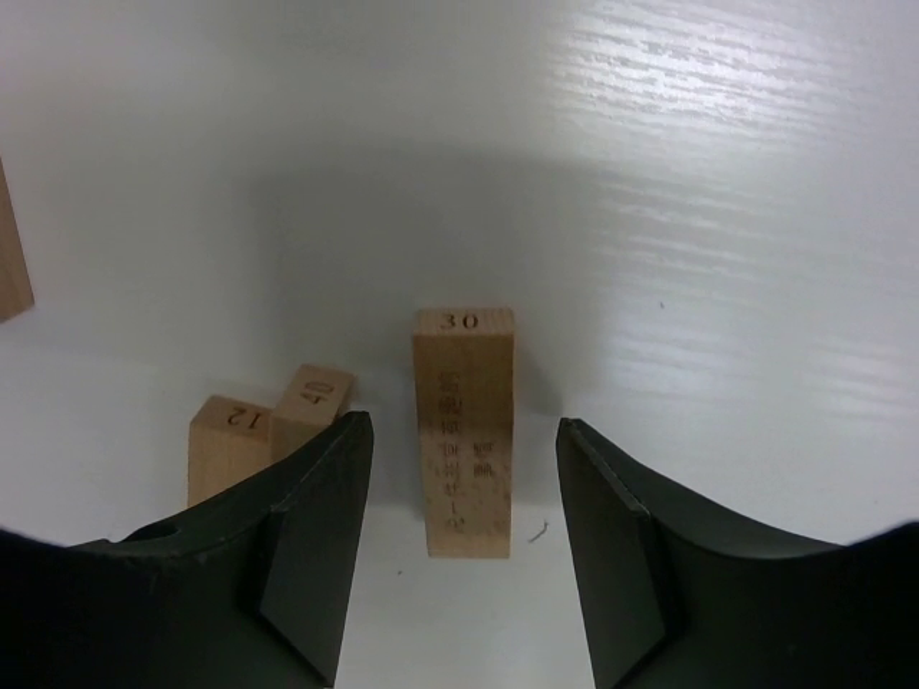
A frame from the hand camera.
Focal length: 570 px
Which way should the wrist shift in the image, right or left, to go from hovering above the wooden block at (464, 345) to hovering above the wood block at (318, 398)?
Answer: left
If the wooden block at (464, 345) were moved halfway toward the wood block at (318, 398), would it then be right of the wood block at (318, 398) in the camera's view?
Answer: yes
